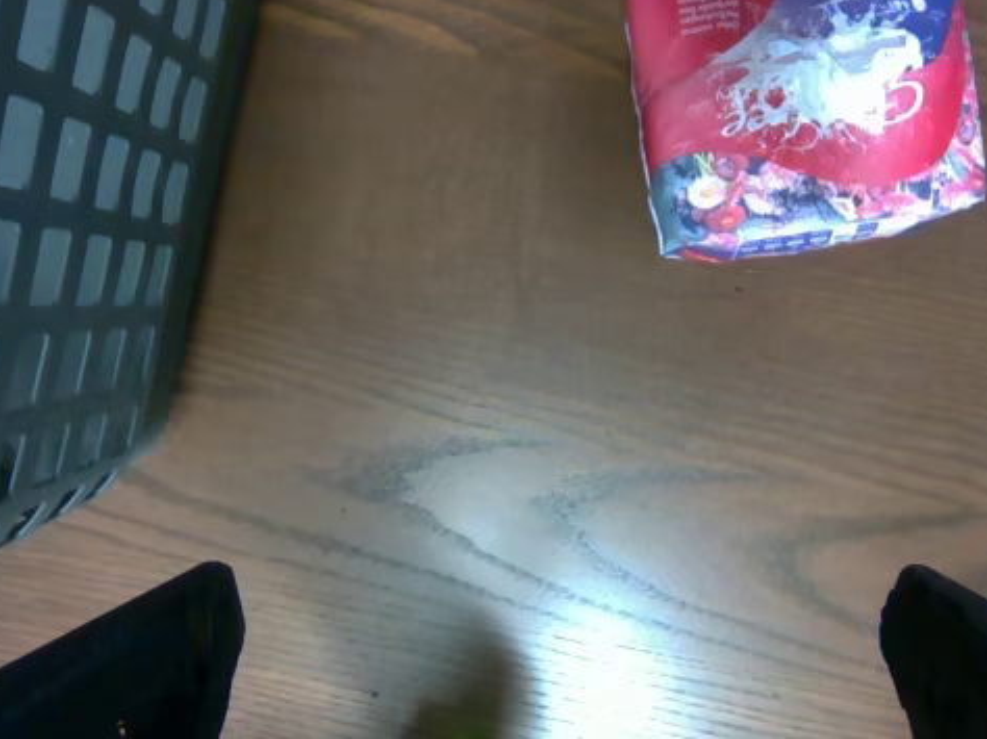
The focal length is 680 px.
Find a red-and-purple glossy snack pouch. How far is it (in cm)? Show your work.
Location: (808, 86)
Edge pixels: (641, 130), (974, 91)
Span in pixels = sqrt((974 - 641)^2 + (130 - 91)^2) = 335 px
Physical span: about 13.3 cm
Distance = focal length * physical span / span in pixels = 680 * 13.3 / 335 = 27.0 cm
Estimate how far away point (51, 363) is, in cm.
23.8
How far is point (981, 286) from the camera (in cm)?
32.3
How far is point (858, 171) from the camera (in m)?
0.269
